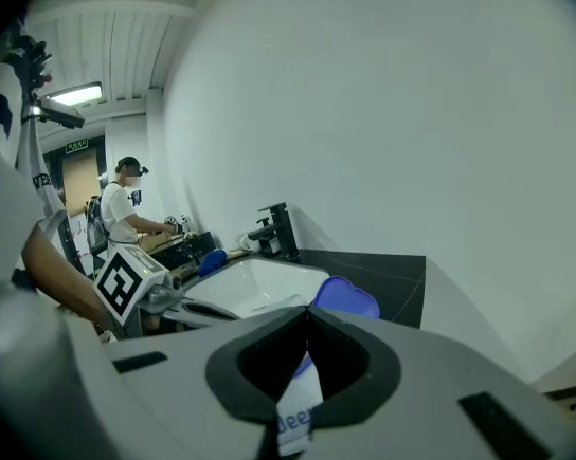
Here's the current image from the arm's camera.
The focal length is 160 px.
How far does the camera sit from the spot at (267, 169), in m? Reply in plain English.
The spot at (267, 169) lies at roughly 0.567 m from the camera.

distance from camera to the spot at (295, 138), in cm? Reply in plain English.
From where the picture was taken, the spot at (295, 138) is about 44.4 cm away.

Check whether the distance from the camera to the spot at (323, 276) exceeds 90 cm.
No.

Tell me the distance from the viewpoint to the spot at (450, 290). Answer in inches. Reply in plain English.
The distance between the lens and the spot at (450, 290) is 10.3 in.

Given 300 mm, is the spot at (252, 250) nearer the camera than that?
No.

